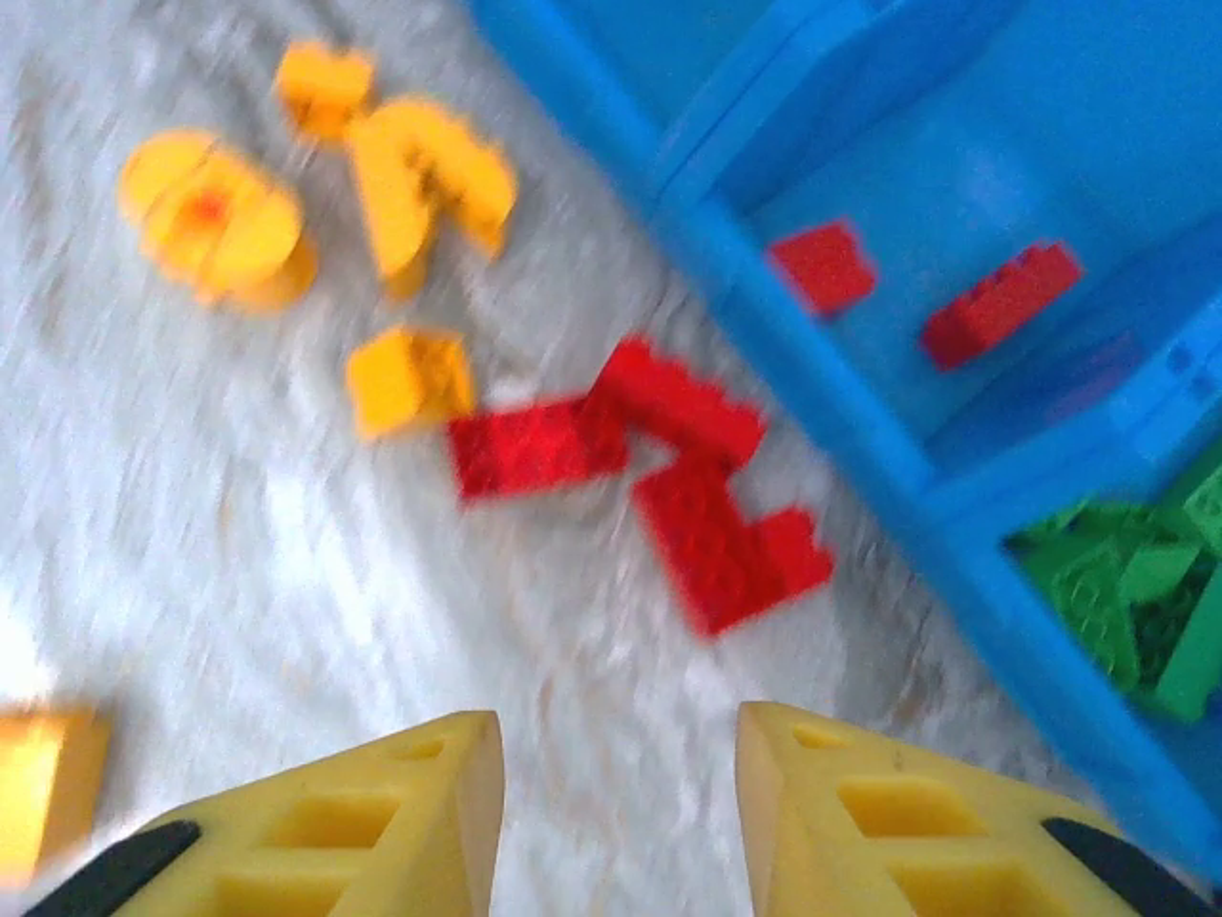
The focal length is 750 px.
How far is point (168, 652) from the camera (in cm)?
25.2
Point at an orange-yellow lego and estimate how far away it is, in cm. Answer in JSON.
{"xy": [52, 753], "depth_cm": 21.5}
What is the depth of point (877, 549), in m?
0.309
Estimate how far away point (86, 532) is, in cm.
25.5
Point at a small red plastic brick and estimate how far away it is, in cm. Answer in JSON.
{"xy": [825, 262], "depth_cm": 29.2}
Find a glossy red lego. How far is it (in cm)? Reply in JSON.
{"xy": [965, 329], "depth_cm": 30.4}
